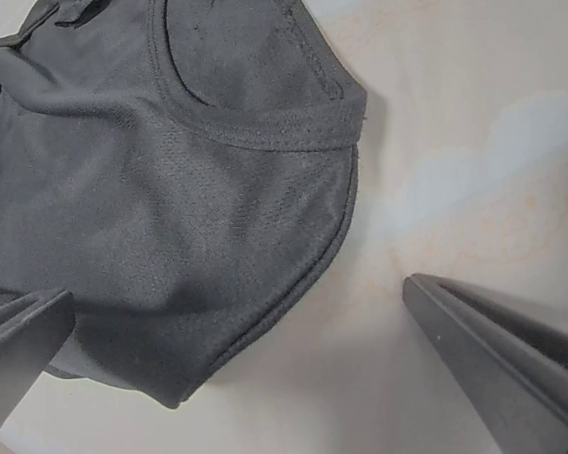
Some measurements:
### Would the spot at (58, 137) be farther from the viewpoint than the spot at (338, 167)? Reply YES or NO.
YES

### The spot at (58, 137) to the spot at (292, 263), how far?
About 165 mm

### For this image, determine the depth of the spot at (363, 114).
About 99 mm

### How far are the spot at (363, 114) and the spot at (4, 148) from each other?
About 269 mm

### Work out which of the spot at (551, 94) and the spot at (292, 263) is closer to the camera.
The spot at (551, 94)

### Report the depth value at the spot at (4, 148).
About 225 mm

